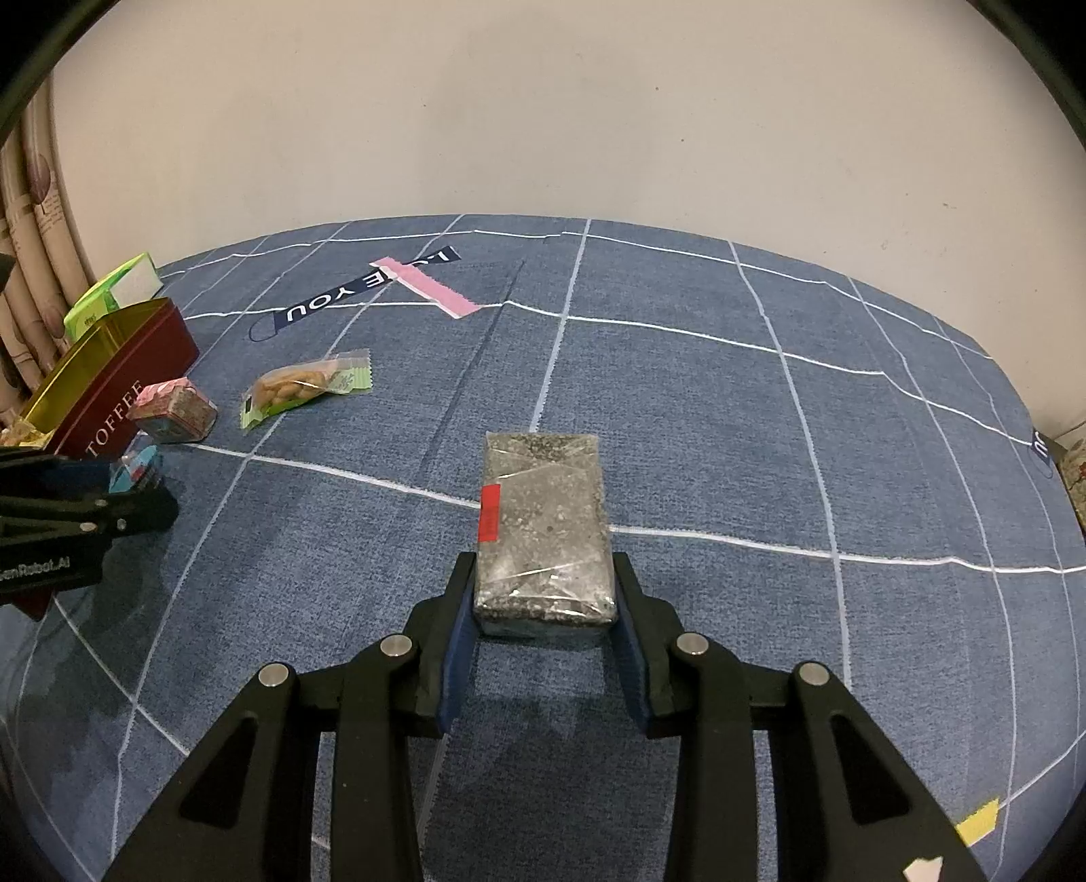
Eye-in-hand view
- Please tell me the depth of the grey packet seen at (x=543, y=515) as seen from the camera. Measure in cm. Number only.
= 11
- Check whether the width of the grey packet seen at (x=543, y=515) is under 2 cm.
= No.
- How far away does the blue cloth seen at (x=679, y=406) sit from the point where this was shot? Measure in cm. Number only.
= 18
- How far is the grey packet seen at (x=543, y=515) away from the blue cloth seen at (x=679, y=406)? Measure in cm. Number only.
= 10
